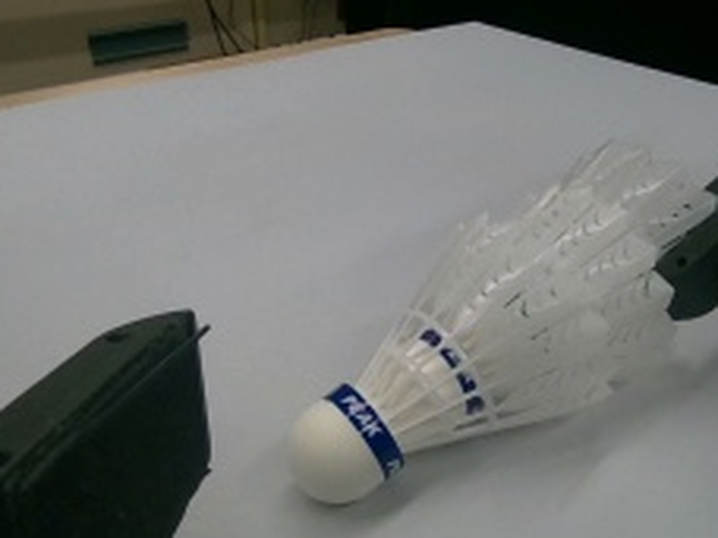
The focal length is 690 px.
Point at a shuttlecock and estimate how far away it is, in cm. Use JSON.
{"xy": [518, 335], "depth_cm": 16.9}
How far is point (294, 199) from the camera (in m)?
0.32
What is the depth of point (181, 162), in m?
0.34
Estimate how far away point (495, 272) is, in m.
0.18
